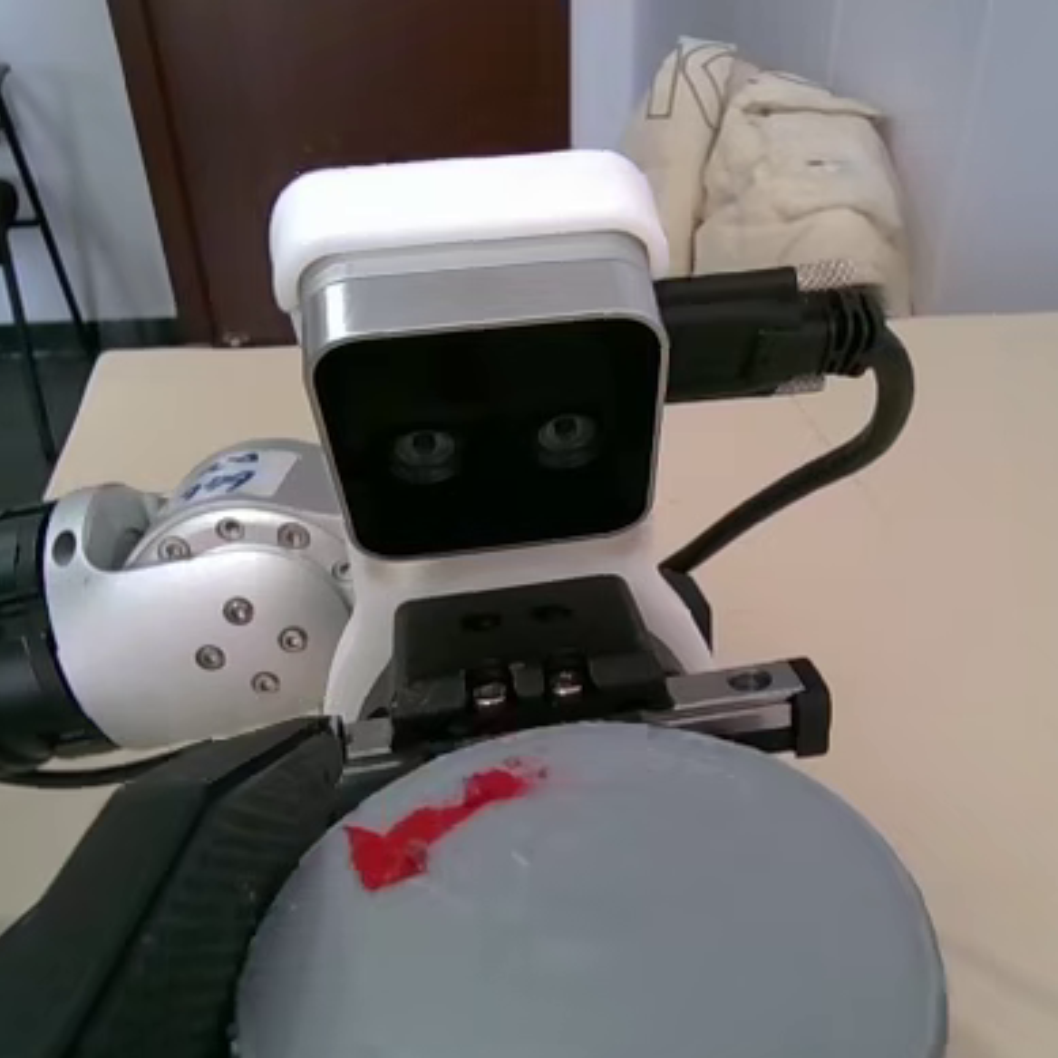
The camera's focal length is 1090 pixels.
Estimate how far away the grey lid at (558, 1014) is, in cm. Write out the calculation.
Actual span ≈ 4.6 cm
Edge pixels: (237, 1014), (942, 1014)
Span in the image = 942 - 237 = 705 px
Distance from the camera = focal length × actual span / span in the image = 1090 × 4.6 / 705 = 7.1 cm
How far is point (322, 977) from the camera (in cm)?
7.3
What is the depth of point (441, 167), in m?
0.120
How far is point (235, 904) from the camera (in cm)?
7.4
